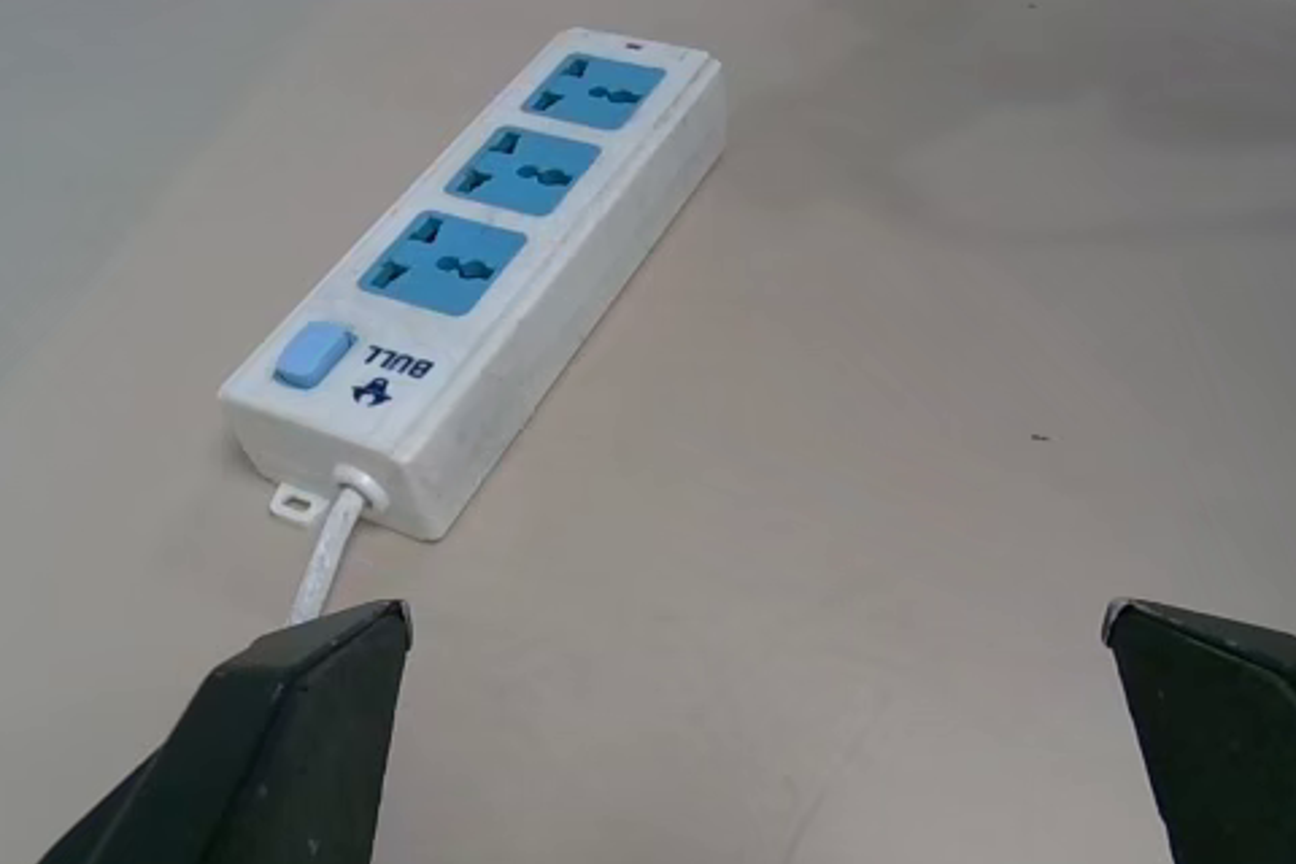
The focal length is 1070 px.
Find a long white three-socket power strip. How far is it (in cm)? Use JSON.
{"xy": [379, 403], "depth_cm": 24.2}
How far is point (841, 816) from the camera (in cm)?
21.6
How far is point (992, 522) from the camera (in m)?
0.253
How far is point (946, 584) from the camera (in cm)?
24.5
